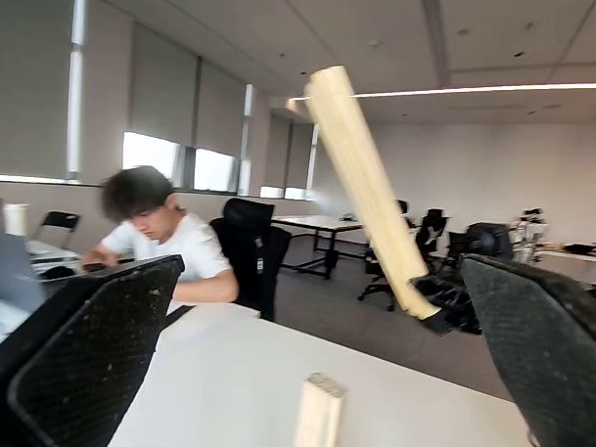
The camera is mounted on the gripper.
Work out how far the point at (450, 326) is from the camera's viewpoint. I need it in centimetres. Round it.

29 centimetres.

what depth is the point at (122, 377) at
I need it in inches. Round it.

3 inches.

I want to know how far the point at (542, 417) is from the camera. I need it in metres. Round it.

0.06 metres.

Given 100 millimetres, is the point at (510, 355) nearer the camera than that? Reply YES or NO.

YES.

